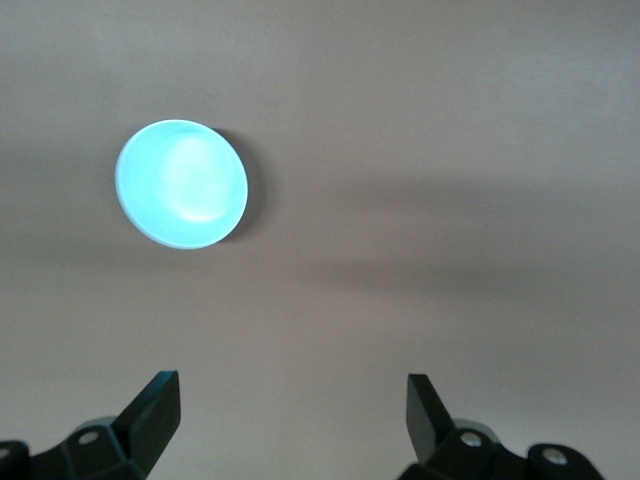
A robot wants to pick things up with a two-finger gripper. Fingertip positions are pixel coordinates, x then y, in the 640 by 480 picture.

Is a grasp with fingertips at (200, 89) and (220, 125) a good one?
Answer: No

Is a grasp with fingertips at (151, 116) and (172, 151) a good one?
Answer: Yes

